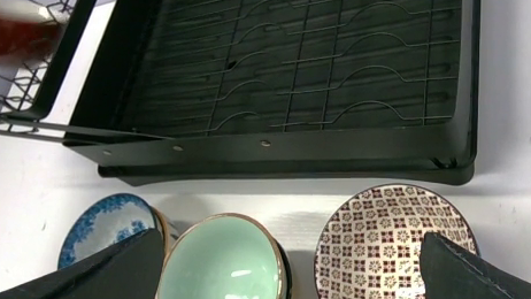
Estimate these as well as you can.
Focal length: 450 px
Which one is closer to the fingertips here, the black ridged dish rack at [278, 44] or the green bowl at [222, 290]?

the green bowl

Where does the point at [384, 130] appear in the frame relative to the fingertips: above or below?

above

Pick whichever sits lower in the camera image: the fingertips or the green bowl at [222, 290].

the green bowl at [222, 290]

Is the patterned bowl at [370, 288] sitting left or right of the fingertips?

right

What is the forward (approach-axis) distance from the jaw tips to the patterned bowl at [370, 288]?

8.8 centimetres

